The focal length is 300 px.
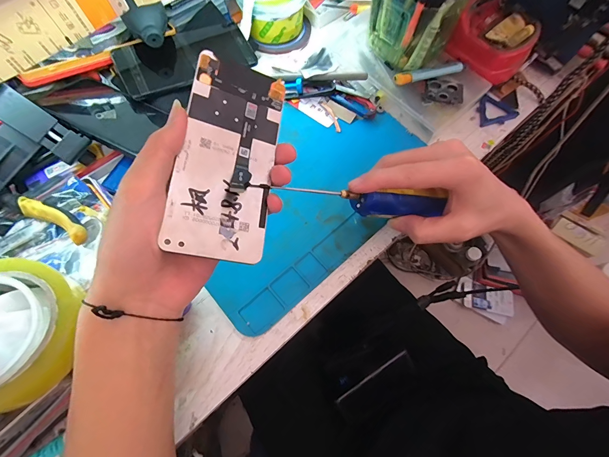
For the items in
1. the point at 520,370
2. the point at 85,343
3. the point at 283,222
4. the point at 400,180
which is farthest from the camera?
the point at 520,370

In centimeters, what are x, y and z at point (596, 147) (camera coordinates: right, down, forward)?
(70.7, -19.6, 72.4)

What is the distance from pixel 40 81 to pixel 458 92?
1.535 feet

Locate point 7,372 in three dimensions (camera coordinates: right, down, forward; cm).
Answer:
(-18.9, 9.1, 19.0)

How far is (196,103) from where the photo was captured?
21.8 centimetres

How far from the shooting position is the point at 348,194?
0.846 feet

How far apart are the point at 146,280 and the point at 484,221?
27.1cm

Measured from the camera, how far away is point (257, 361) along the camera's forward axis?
26.9 centimetres

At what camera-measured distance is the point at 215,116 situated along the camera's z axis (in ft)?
0.728

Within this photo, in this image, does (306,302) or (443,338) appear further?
(443,338)

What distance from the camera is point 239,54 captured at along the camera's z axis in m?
0.373

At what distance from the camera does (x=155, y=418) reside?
0.207m

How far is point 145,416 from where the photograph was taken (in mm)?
200

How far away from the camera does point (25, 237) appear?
0.284m

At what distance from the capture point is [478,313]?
113.6 centimetres

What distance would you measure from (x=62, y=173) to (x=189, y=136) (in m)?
0.207

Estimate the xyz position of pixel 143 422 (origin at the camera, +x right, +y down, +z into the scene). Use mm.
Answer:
(-107, 128, 198)

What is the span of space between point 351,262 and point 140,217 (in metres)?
0.198

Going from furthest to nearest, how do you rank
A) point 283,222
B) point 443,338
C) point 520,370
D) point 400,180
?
point 520,370
point 443,338
point 283,222
point 400,180

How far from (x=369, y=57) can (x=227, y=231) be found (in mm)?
332

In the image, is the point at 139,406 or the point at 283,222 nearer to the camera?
the point at 139,406

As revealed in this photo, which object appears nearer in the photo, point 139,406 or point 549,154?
point 139,406

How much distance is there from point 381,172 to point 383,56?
0.691 ft
